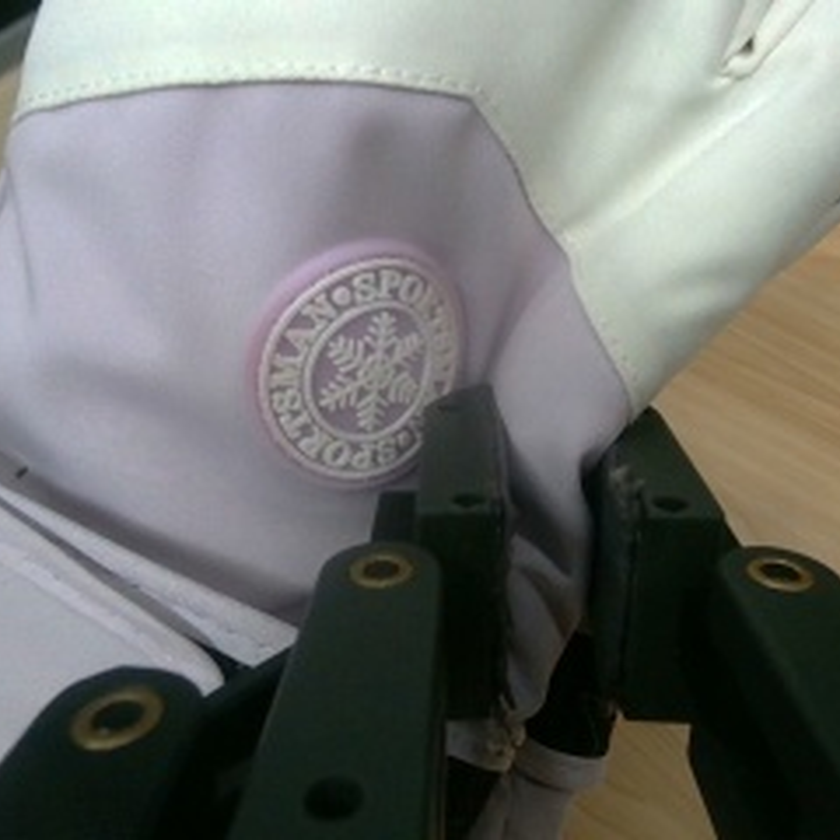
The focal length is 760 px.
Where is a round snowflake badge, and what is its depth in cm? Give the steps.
Position in the image: (362, 351)
Edge pixels: (302, 467), (412, 260)
Apparent size = √((412 − 302)² + (467 − 260)²) = 234 px
Actual size ≈ 2.7 cm
Distance = focal length × actual size ÷ apparent size = 760 × 2.7 ÷ 234 = 8.8 cm
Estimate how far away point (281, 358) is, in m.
0.084
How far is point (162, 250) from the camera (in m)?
0.079
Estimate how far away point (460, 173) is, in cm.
8.1
